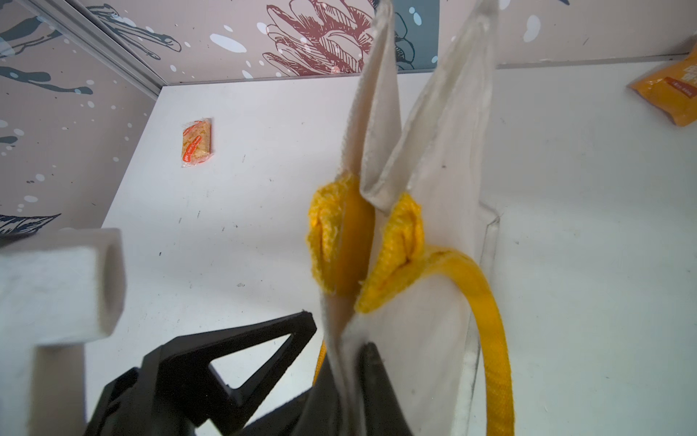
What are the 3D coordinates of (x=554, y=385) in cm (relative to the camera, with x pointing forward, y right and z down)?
(22.7, 19.1, 14.7)

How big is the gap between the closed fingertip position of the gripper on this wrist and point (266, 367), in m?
0.081

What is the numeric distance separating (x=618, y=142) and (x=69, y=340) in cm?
43.4

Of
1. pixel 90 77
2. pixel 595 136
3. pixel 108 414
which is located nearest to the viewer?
pixel 108 414

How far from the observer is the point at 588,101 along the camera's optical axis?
0.285 m

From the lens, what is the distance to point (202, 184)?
0.433 metres

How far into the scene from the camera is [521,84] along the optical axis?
12.37 inches

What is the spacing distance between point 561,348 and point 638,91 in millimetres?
276

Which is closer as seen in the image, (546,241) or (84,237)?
(84,237)

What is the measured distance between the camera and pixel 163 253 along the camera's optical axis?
41.5cm

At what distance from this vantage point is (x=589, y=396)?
21.8cm

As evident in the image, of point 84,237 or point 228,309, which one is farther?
point 228,309

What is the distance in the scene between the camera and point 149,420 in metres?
0.096

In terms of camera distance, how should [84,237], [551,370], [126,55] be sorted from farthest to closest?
1. [126,55]
2. [551,370]
3. [84,237]

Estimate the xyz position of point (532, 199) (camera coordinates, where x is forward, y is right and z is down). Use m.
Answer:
(0.275, 0.207, -0.017)

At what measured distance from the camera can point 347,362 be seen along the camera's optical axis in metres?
0.074

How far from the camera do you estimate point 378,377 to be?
0.074 m

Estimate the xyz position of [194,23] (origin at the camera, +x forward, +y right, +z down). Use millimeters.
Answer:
(443, -281, -326)

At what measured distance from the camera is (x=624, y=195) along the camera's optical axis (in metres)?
0.251

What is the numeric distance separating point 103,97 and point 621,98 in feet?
2.777

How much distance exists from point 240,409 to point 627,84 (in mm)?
470

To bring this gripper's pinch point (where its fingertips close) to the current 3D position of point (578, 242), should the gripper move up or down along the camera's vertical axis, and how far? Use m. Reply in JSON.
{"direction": "up", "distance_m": 0.025}

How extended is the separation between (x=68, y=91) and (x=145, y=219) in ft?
0.865

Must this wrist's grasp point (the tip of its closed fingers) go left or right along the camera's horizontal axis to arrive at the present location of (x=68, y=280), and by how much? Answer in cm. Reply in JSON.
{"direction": "left", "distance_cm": 7.5}

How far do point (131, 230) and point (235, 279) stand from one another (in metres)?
0.267

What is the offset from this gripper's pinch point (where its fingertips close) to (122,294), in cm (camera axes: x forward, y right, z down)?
(-1.4, -7.6, -2.6)

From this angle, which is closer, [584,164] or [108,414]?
[108,414]
